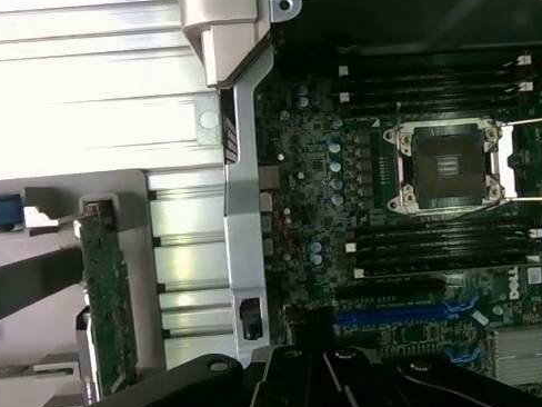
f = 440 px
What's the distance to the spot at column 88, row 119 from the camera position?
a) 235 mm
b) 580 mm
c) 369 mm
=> c)
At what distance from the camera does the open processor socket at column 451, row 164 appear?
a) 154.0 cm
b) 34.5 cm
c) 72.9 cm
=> b)
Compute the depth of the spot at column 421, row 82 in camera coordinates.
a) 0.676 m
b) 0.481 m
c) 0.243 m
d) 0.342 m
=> d)
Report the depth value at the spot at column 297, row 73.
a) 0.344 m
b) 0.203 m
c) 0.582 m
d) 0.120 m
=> a)
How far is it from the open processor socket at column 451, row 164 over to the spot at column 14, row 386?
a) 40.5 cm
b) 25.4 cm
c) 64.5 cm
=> a)
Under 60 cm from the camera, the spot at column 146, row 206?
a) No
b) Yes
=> b)
